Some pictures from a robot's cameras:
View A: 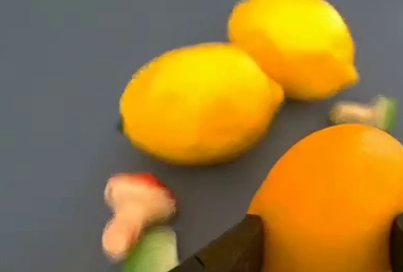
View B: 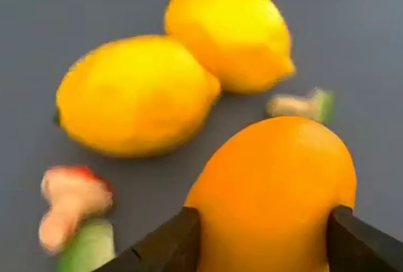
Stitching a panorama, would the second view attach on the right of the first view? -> yes
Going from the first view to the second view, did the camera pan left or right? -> right
